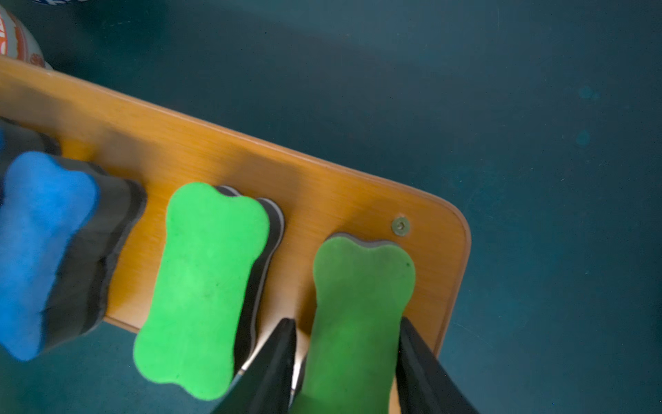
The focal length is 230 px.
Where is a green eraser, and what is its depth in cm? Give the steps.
Location: (364, 275)
Edge pixels: (313, 322), (398, 335)
Size in pixels = sqrt((398 - 313)**2 + (335 - 322)**2) = 86 px
Real size ~ 2.9 cm
Depth = focal length * real size / size in pixels = 230 * 2.9 / 86 = 7.8 cm
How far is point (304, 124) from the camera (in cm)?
25.3
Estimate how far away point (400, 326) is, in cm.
8.5
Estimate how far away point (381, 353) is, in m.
0.077
